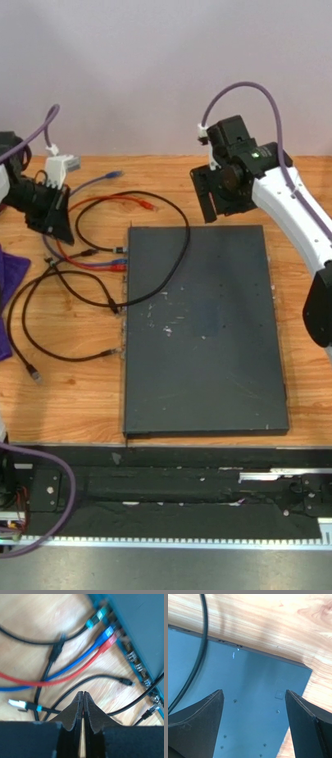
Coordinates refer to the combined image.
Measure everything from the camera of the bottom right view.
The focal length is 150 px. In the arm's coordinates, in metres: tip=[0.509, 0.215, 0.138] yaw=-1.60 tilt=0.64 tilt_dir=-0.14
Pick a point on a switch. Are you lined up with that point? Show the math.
Switch: at (247, 676)
Where the gripper would land if lowered vertically: (250, 675)
Gap right in the picture ~ -0.004 m
Gap up in the picture ~ 0.000 m
Picture right, in the arm's axes = (cos(yaw), sin(yaw)) = (cos(-1.60), sin(-1.60)) = (-0.029, -1.000)
Picture up, in the arm's axes = (-sin(yaw), cos(yaw)) = (1.000, -0.029)
Move = gap right * picture right + gap up * picture up = -0.004 * (-0.029, -1.000) + 0.000 * (1.000, -0.029) = (0.000, 0.004) m
Target = tip + move = (0.509, 0.215) + (0.000, 0.004) = (0.509, 0.219) m
Length of the move = sqrt(0.000**2 + 0.004**2) = 0.004 m
Lined up (within 0.02 m)? 0.004 < 0.02, so yes
